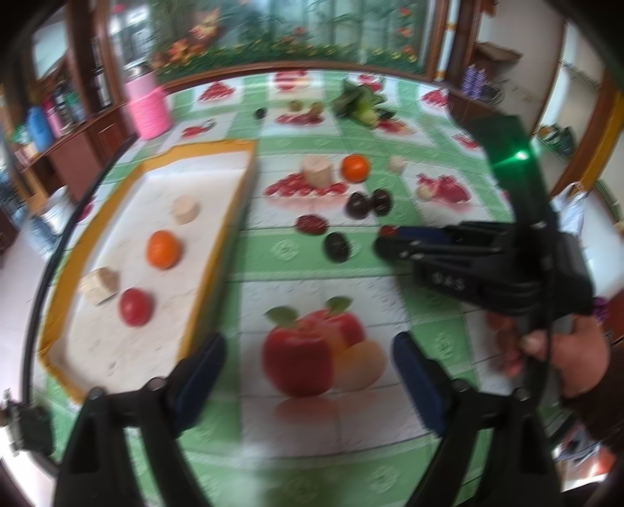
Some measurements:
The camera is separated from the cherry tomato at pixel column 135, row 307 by 6.1 inches.
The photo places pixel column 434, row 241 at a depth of 7.2 inches.
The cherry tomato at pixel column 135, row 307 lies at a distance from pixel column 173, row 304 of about 1.4 inches.
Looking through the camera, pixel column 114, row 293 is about 7.2 inches away.
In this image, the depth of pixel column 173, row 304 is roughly 7.1 inches.
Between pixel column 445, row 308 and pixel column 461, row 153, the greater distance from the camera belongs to pixel column 461, row 153.
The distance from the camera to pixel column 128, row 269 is 7.8 inches.
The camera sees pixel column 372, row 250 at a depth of 8.7 inches.
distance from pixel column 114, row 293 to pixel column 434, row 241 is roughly 12.0 inches
